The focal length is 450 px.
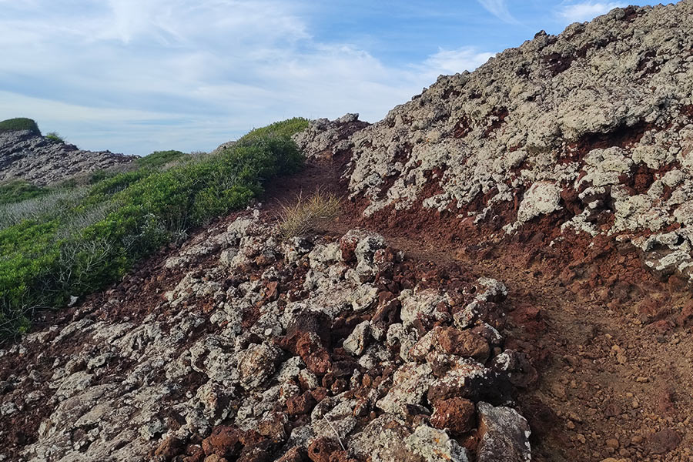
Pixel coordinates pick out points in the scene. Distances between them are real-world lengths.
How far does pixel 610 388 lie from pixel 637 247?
189cm

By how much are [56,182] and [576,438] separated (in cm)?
2051

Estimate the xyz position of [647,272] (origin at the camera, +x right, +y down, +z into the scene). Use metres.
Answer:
(2.89, 0.40, 4.36)

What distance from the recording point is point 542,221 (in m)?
5.54

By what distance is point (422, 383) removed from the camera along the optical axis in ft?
10.3

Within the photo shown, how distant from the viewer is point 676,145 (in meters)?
5.17

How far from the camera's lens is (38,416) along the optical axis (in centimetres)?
427

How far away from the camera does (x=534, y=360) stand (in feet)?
11.5

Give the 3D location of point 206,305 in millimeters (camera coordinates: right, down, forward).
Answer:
(-1600, 851, 5188)

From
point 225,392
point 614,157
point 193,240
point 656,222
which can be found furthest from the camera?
point 193,240

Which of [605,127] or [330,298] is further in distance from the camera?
[605,127]

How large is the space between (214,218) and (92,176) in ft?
37.2

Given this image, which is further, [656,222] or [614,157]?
[614,157]

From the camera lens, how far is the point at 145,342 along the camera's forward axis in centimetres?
486

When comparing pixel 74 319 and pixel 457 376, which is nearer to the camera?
pixel 457 376

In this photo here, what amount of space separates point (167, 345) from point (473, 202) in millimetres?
4485

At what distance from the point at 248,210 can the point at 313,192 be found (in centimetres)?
180

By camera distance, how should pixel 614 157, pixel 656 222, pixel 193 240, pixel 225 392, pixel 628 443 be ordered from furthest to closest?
pixel 193 240
pixel 614 157
pixel 656 222
pixel 225 392
pixel 628 443

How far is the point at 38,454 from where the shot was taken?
145 inches

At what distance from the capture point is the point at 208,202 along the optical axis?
8469 millimetres

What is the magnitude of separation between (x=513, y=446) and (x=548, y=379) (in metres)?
0.94

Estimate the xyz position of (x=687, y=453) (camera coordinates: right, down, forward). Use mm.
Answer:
(2042, 1328, 2709)

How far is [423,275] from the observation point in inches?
180
